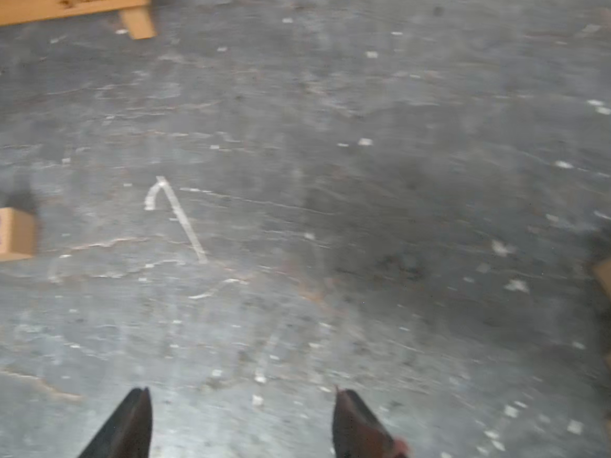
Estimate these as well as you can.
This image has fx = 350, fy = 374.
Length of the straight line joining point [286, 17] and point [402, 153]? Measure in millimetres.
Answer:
139 mm
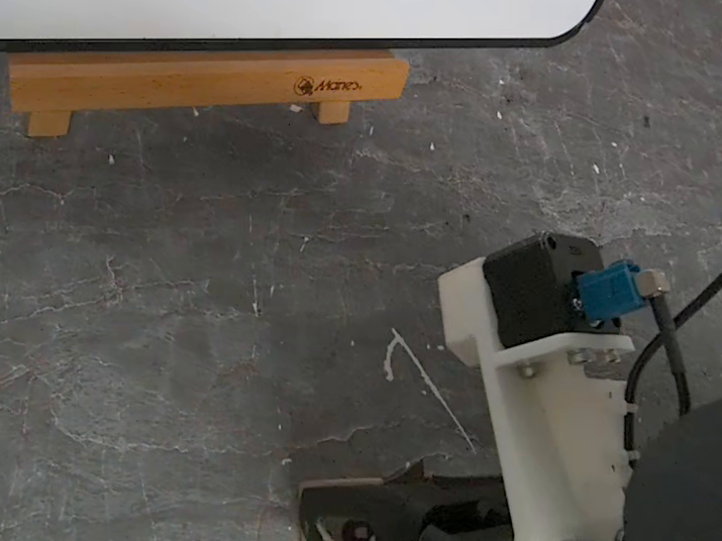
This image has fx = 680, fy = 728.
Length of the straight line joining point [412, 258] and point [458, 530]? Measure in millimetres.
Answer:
178 mm
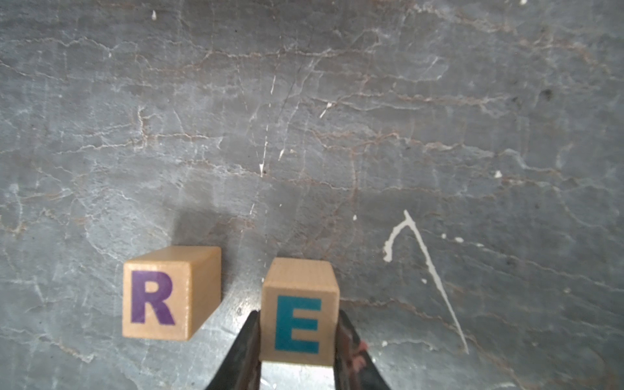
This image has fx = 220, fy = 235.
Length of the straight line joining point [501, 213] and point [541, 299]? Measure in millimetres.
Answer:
42 mm
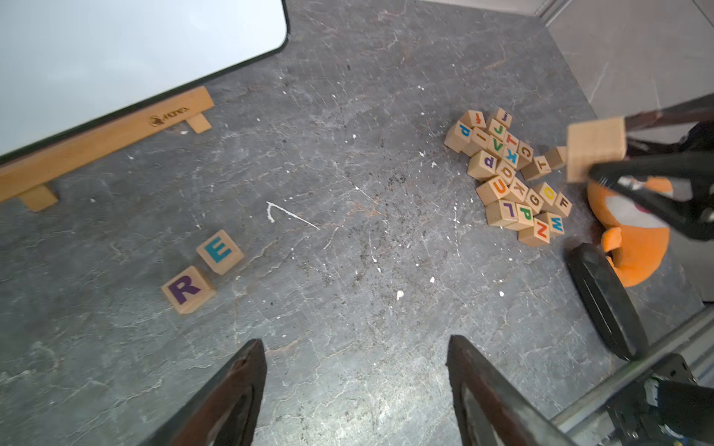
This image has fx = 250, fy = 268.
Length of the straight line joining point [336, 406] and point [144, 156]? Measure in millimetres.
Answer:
329 mm
